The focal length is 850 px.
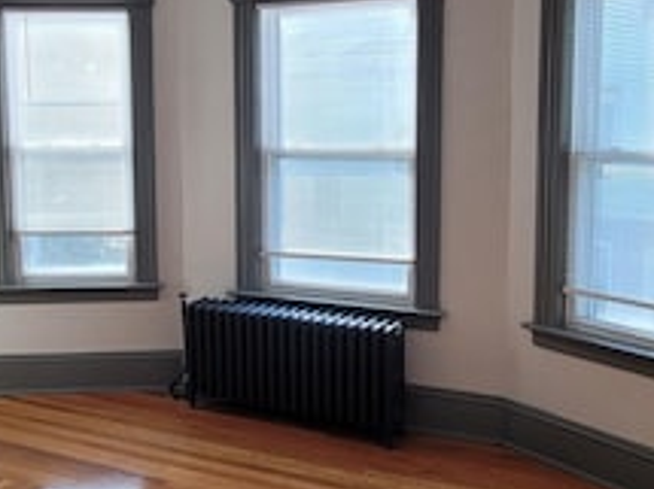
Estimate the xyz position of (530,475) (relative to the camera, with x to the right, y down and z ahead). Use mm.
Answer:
(866, 979, 3632)

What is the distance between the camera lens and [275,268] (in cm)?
446

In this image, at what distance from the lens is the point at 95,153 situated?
4.57 metres

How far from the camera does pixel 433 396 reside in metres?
4.07

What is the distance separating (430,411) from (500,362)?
1.43ft

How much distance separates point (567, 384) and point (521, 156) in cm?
99

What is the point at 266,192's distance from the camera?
439 cm

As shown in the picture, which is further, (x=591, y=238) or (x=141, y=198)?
(x=141, y=198)

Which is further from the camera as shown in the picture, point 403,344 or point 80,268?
point 80,268

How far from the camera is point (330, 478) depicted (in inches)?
143

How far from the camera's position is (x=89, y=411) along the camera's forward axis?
14.6 ft

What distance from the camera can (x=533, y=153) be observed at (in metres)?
3.58

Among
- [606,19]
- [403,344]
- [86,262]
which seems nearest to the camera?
[606,19]

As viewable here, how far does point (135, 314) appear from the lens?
186 inches

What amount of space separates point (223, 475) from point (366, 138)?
1.69 m

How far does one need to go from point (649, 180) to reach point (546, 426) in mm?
1174

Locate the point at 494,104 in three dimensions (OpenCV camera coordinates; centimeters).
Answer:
(73, -62, 372)

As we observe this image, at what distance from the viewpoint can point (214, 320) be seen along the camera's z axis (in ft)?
14.3

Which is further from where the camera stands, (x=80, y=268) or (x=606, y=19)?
(x=80, y=268)

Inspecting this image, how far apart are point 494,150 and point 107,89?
2112 millimetres

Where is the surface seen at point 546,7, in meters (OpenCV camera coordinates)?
(0.89, -0.97, 3.44)

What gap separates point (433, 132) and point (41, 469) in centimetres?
230

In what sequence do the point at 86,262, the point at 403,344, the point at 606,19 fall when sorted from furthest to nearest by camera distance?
1. the point at 86,262
2. the point at 403,344
3. the point at 606,19
